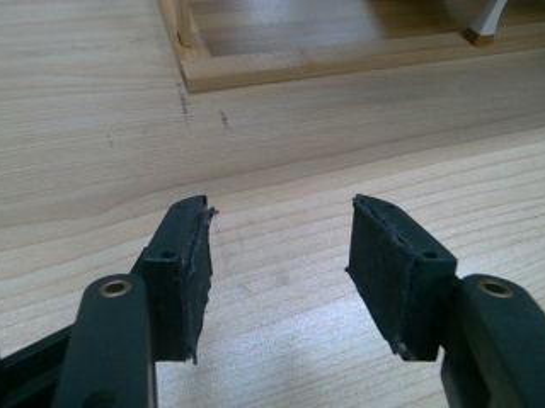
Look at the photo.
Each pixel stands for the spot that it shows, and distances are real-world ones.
the point at (317, 39) → the point at (481, 77) length: 0.117 meters
the point at (86, 255) camera distance: 0.149 meters
the point at (481, 77)-the point at (307, 334) closer to camera: the point at (307, 334)
depth reading for the point at (436, 136): 0.224 meters
